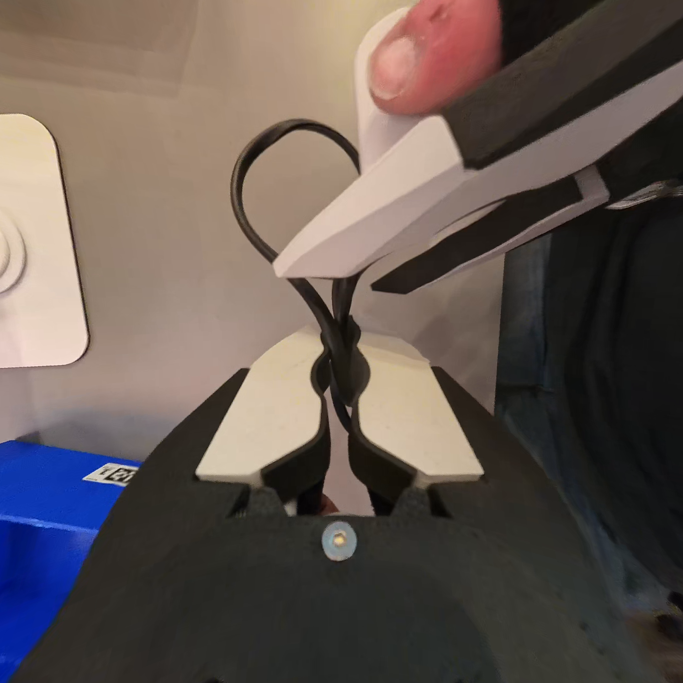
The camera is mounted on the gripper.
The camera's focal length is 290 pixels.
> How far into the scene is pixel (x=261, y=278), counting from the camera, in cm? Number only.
27.6
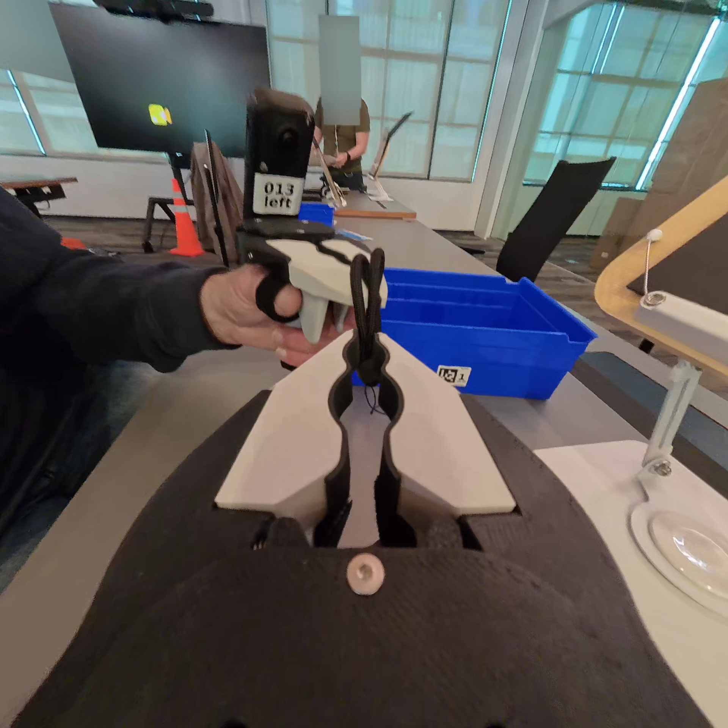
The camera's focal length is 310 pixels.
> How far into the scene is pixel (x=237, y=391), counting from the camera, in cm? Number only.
38.2
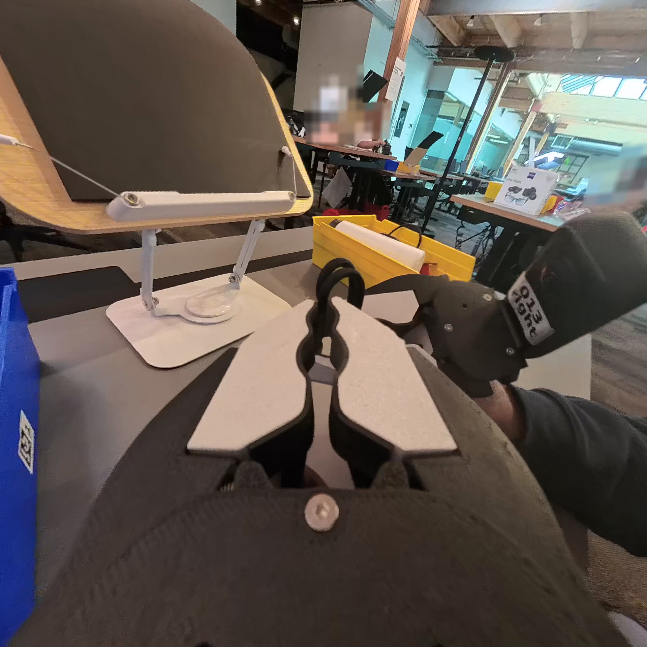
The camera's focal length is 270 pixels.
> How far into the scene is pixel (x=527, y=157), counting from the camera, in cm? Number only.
312.4
